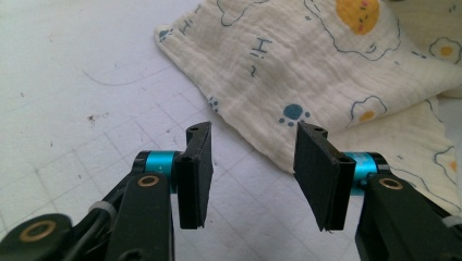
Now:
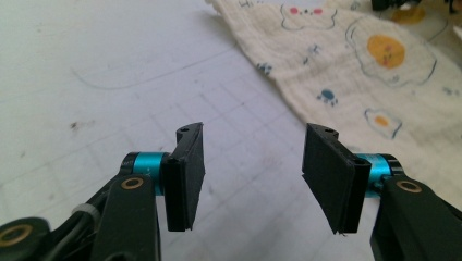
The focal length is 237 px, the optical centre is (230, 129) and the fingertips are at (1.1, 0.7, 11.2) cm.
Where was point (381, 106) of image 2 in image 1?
[369, 91]
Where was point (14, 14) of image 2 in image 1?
[28, 29]
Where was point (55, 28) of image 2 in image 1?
[64, 37]
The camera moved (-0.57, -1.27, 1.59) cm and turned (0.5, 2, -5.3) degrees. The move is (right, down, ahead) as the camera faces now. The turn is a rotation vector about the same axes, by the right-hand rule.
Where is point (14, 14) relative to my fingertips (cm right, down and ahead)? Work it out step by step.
Match in image 1: (28, 29)
Lens distortion: small, but there's too little parallax to triangulate reliably
Estimated depth ≈ 19.7 cm
Right of the camera = (x - centre x) × depth / focal length = (14 - 230) × 19.7 / 237 = -18.0 cm
Down from the camera = (y - centre y) × depth / focal length = (14 - 129) × 19.7 / 237 = -9.6 cm
Offset = (right, down, depth) - fingertips = (-18.0, -9.6, 19.7) - (1.1, 0.7, 11.2) = (-19.1, -10.3, 8.5) cm
Would closing now pinch that exact spot? no
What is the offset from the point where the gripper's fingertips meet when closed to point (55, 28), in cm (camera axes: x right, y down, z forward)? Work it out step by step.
Match in image 1: (64, 37)
Lens distortion: small
Corrected for the turn = (64, 37) rotated by (-0.5, -2, 5.3) degrees = (61, 21)
Shift in y = 21 - 28 = -7 px, too small to triangulate
Estimated depth ≈ 19.4 cm
Right of the camera ≈ -14.5 cm
Down from the camera ≈ -8.4 cm
Offset = (right, down, depth) - fingertips = (-14.5, -8.4, 19.4) - (1.1, 0.7, 11.2) = (-15.6, -9.1, 8.2) cm
Would closing now pinch that exact spot? no
